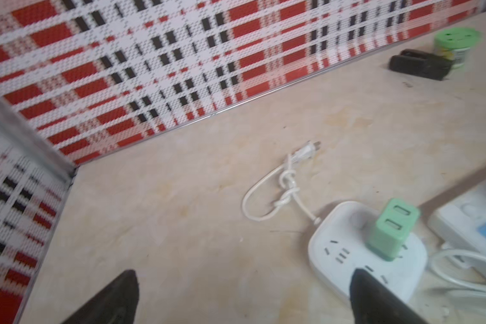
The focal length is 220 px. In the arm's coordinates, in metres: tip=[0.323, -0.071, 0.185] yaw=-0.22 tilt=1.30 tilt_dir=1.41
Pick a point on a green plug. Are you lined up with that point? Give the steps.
Green plug: pixel (391, 229)
Spot straight below the gripper: below the image
Error right in the image ≈ 0.118 m
Error up in the image ≈ 0.069 m
Image right, in the arm's axes = (cos(yaw), sin(yaw)) = (cos(-0.22), sin(-0.22)) = (0.976, -0.218)
Image up, in the arm's axes = (-sin(yaw), cos(yaw)) = (0.218, 0.976)
Move = error right × image right + error up × image up = 0.118 × (0.976, -0.218) + 0.069 × (0.218, 0.976) = (0.130, 0.042) m
Target = tip + move = (0.323, -0.071) + (0.130, 0.042) = (0.453, -0.029) m
Length of the move = √(0.130² + 0.042²) = 0.137 m
Lined up (within 0.02 m)? 0.137 ≥ 0.02, so no
